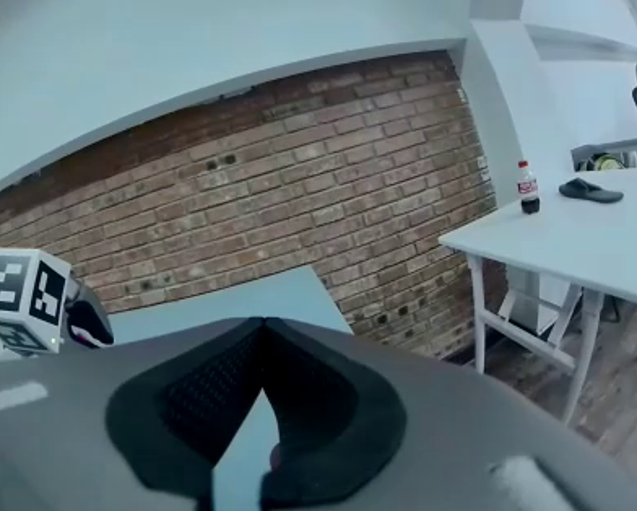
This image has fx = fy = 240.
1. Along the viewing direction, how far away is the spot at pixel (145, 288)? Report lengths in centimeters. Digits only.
77.1
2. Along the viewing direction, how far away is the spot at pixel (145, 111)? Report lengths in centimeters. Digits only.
54.7
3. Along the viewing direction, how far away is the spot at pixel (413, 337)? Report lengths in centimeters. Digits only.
103.6
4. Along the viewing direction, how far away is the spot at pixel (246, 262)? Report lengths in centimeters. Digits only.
82.5
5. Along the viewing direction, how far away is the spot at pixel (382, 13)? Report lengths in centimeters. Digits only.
61.6
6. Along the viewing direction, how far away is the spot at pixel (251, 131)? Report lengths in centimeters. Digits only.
73.1
